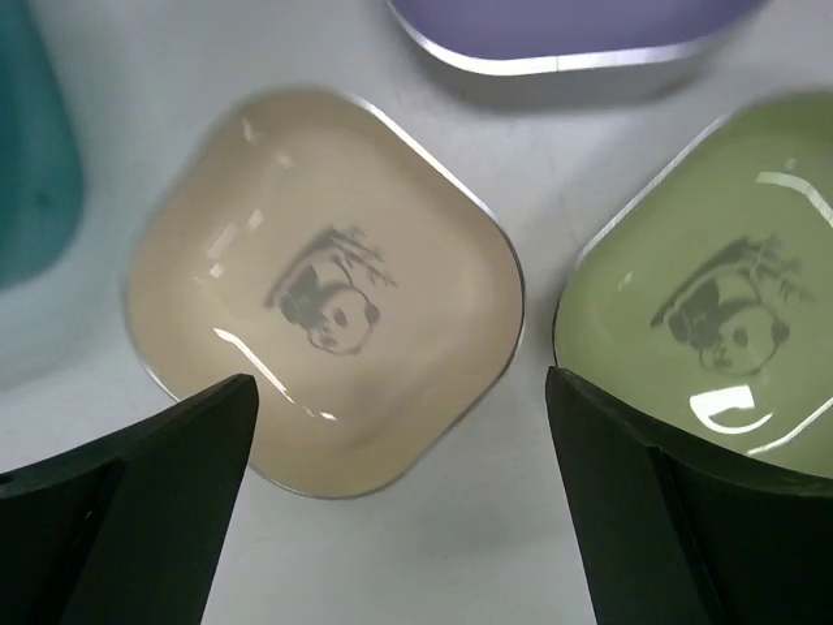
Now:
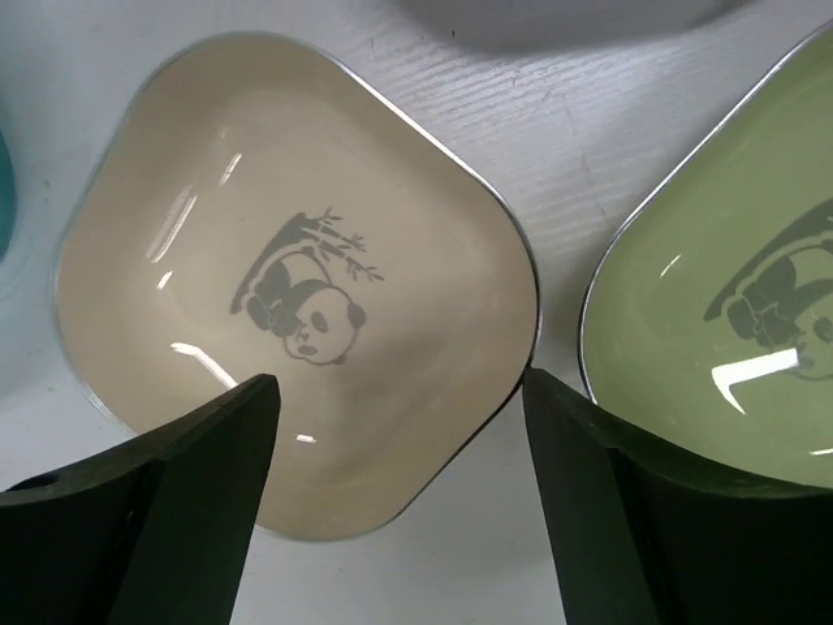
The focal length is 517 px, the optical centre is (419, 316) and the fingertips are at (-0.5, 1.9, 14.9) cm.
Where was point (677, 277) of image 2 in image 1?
[629, 291]
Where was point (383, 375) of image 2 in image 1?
[391, 364]
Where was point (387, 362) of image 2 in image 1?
[395, 354]
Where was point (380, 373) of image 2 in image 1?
[389, 362]
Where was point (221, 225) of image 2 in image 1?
[265, 234]
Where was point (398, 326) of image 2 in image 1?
[406, 323]
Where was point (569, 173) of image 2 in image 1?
[549, 206]
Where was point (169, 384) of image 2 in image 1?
[211, 365]
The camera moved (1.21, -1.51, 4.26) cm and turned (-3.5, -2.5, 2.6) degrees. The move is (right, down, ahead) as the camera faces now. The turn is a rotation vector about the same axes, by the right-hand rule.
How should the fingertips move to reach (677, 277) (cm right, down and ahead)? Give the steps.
Match in image 1: (629, 291)
Lens distortion: small
Without the rotation = (629, 291) rotated by (3.5, 2.5, -2.6) degrees = (655, 248)
Parallax in y = 248 - 277 = -29 px
Pixels from centre = 248 - 316 = -68 px
Depth = (focal length × move down - pixels from centre × move ahead) / parallax = (517 × (-1.51) - (-68) × 4.26) / (-29) = (-780.67 - (-289.68)) / (-29) = -490.99 / (-29) = 16.9 cm
Right of the camera = (x - centre x) × depth / focal length = (677 - 419) × 16.9 / 517 = 8.4 cm
Down from the camera = (y - centre y) × depth / focal length = (277 - 316) × 16.9 / 517 = -1.3 cm
Offset = (right, down, depth) - fingertips = (8.4, -1.3, 16.9) - (-0.5, 1.9, 14.9) = (8.9, -3.2, 2.0) cm
Between the fingers? no
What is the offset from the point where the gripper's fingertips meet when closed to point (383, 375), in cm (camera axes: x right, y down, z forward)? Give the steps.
Match in image 1: (391, 364)
Lens distortion: small
Without the rotation = (391, 364) rotated by (3.5, 2.5, -2.6) degrees = (415, 333)
Parallax in y = 333 - 375 = -42 px
Pixels from centre = 333 - 316 = 17 px
Depth = (focal length × move down - pixels from centre × move ahead) / parallax = (517 × (-1.51) - 17 × 4.26) / (-42) = (-780.67 - 72.42) / (-42) = -853.09 / (-42) = 20.3 cm
Right of the camera = (x - centre x) × depth / focal length = (383 - 419) × 20.3 / 517 = -1.4 cm
Down from the camera = (y - centre y) × depth / focal length = (375 - 316) × 20.3 / 517 = 2.3 cm
Offset = (right, down, depth) - fingertips = (-1.4, 2.3, 20.3) - (-0.5, 1.9, 14.9) = (-0.9, 0.4, 5.4) cm
Between the fingers? no
